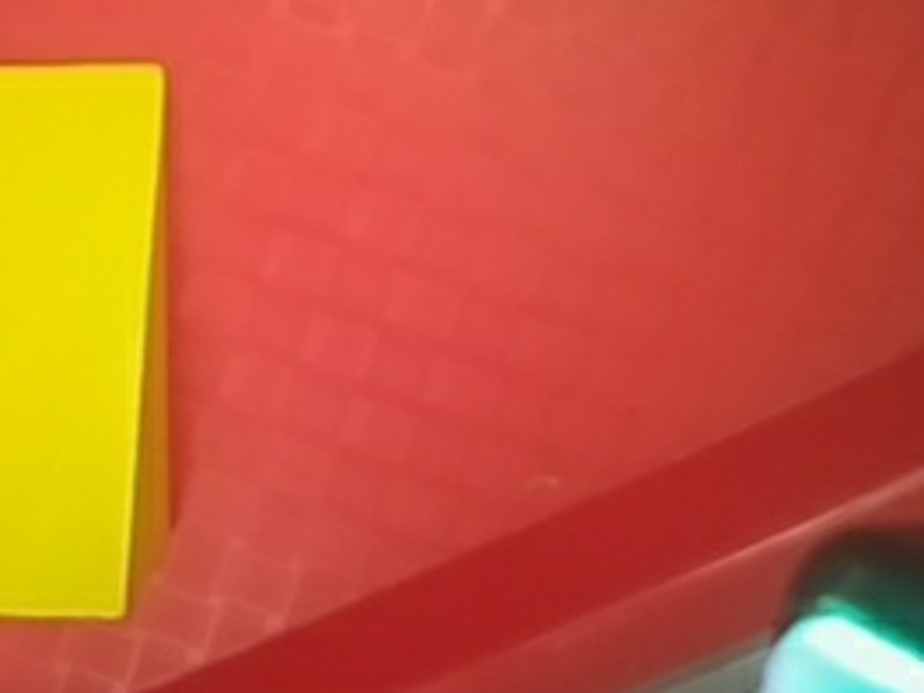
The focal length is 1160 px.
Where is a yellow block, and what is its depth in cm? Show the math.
Location: (22, 502)
Edges: (14, 615), (24, 69)
Size in the image = √((24 - 14)² + (615 - 69)²) = 546 px
Actual size ≈ 7.0 cm
Distance from the camera = focal length · actual size / size in the image = 1160 · 7.0 / 546 = 14.9 cm
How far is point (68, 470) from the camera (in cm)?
14.7
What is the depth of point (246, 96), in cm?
14.9
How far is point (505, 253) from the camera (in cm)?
14.9
